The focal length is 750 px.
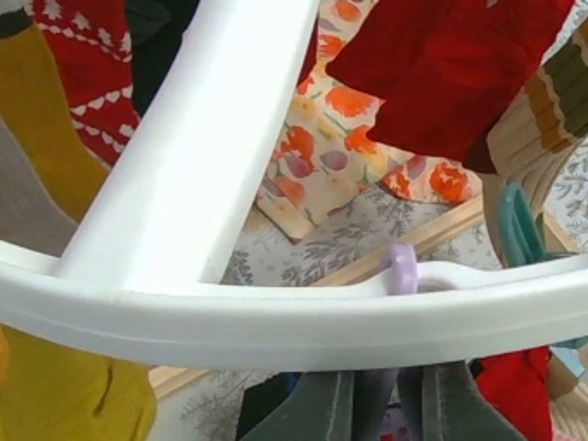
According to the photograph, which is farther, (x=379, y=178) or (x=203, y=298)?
(x=379, y=178)

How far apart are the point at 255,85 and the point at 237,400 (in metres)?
0.465

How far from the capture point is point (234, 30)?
142 millimetres

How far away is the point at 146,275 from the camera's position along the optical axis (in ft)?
0.381

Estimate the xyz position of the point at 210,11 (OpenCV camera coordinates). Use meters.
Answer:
(-0.015, -0.039, 0.146)

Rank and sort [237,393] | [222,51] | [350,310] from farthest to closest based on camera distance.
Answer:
[237,393] → [222,51] → [350,310]

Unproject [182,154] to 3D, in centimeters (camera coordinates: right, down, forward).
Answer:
(-1.8, -1.1, 12.8)

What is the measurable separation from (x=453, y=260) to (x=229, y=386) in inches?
8.87

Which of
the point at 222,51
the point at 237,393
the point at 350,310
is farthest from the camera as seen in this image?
the point at 237,393

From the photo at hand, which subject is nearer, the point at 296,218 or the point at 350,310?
the point at 350,310

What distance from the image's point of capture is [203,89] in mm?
135

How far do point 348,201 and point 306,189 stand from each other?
0.038m

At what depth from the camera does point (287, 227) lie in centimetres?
64.4

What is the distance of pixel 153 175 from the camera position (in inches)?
4.94

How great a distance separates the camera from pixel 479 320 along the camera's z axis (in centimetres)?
10.6

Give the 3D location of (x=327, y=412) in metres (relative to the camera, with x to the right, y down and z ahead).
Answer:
(0.005, 0.025, 0.097)

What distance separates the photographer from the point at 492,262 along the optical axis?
65.7cm

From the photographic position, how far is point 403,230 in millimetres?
662

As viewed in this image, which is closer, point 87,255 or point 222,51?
point 87,255

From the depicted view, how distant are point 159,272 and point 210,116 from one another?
0.031 metres

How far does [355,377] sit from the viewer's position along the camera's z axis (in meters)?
0.114

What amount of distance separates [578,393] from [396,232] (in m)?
0.218
